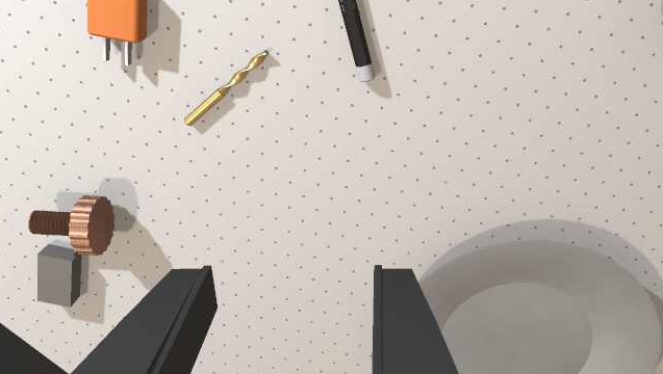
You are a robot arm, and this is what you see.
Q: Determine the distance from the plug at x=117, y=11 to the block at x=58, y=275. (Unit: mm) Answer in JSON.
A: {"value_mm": 189}
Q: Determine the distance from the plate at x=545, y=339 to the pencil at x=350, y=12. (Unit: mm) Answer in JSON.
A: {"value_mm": 269}
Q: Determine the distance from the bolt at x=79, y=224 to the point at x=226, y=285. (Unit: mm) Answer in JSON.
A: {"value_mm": 106}
